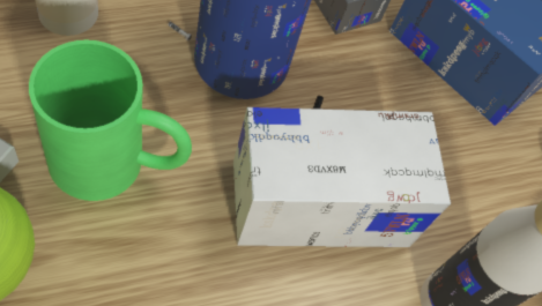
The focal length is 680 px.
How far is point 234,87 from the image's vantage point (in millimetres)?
526

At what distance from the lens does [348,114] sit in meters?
0.463

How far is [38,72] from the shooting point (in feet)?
1.375

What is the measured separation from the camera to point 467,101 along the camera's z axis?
1.905 ft

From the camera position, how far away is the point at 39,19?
549mm

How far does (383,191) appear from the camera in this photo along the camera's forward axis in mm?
438

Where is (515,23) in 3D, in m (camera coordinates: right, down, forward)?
(0.181, -0.095, 0.535)

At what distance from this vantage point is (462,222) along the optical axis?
524mm

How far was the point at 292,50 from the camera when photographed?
51.8 cm

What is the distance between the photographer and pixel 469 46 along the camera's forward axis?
0.548 m
